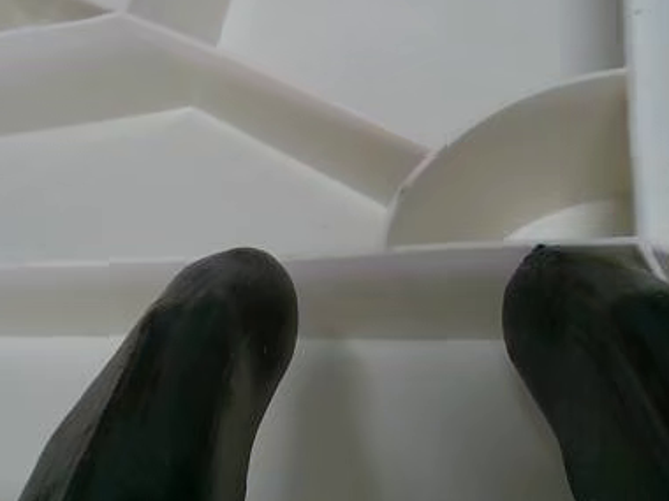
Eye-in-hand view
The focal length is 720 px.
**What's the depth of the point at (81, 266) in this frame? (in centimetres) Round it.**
15 centimeters

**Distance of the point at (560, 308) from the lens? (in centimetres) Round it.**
8 centimeters

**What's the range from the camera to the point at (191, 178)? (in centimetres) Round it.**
16 centimeters

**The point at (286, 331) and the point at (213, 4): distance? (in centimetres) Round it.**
11 centimeters

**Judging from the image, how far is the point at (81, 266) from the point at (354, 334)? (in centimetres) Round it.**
6 centimeters

